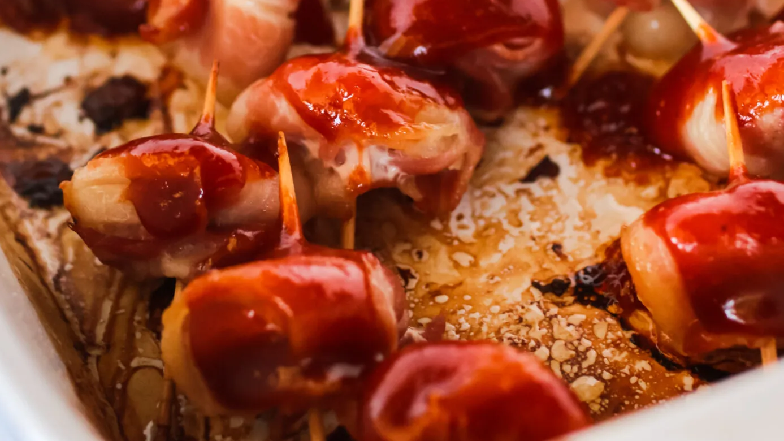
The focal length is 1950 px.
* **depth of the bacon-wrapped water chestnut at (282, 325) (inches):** 11.4
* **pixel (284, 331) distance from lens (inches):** 11.4
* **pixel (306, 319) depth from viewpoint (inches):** 11.4
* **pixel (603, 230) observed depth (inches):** 13.2
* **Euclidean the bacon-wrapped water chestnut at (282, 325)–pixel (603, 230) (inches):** 2.9
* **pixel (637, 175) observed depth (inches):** 13.5
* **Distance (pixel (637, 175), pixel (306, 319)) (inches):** 3.2
